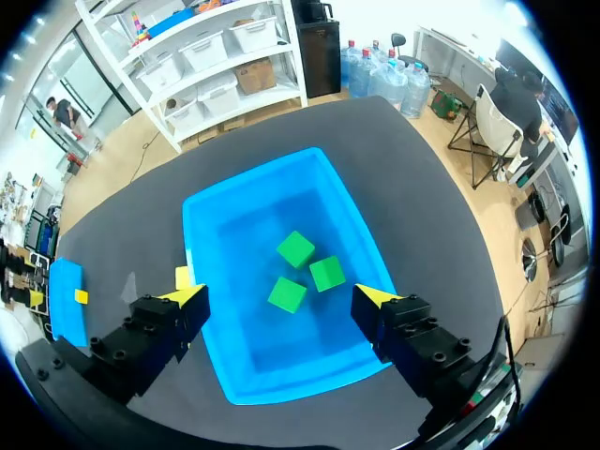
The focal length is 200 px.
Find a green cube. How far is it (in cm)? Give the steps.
Pixel: (328, 276)
Opposite edges: (322, 259), (332, 287)
Apparent size = sqrt((332 - 322)**2 + (287 - 259)**2) = 30 px
Physical size ~ 2.9 cm
Distance from the camera = focal length * physical size / apparent size = 200 * 2.9 / 30 = 19.3 cm
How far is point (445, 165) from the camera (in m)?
0.982
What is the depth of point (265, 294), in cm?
22.0
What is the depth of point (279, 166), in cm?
20.6
